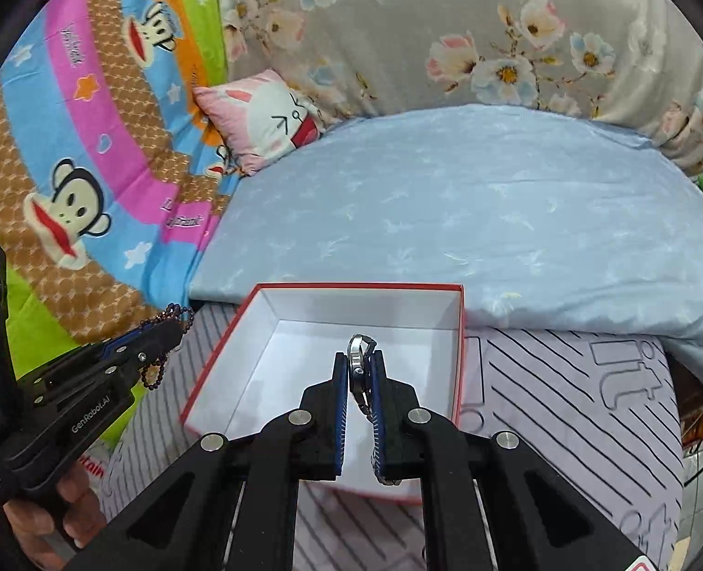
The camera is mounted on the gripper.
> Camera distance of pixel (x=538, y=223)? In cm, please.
32.0 centimeters.
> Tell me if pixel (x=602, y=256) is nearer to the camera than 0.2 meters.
No
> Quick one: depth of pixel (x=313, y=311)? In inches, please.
12.8 inches or so.
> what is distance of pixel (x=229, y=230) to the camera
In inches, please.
Roughly 20.2 inches from the viewpoint.
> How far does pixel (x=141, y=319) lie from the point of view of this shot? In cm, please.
That's 39.2 centimeters.
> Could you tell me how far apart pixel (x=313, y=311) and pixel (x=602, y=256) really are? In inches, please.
Estimated: 14.6 inches.
